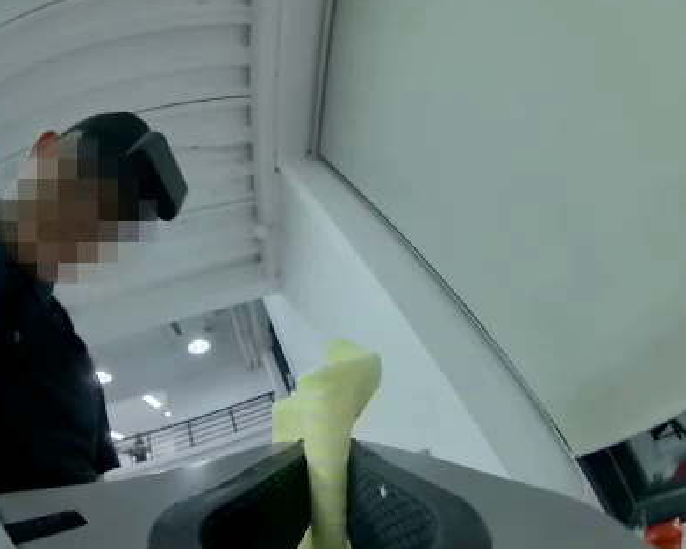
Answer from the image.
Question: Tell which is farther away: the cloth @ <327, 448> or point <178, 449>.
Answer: point <178, 449>

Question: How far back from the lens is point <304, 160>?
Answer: 1.51 m

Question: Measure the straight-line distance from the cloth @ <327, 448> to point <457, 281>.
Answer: 0.85 m

